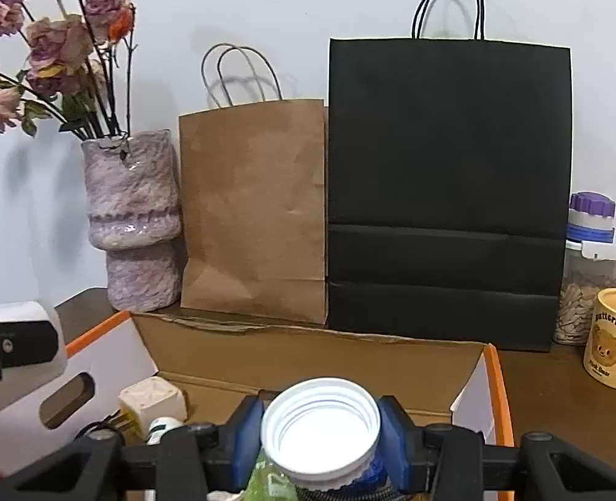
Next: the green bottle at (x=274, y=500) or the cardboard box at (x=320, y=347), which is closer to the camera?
The green bottle

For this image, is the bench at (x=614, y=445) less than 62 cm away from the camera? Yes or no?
Yes

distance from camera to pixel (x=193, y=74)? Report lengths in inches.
Approx. 23.7 in

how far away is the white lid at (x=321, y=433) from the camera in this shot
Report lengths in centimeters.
Approx. 12.6 cm

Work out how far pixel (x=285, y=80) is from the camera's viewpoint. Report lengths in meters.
Approx. 0.571 m

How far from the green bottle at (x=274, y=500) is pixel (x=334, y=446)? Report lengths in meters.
Approx. 0.135 m

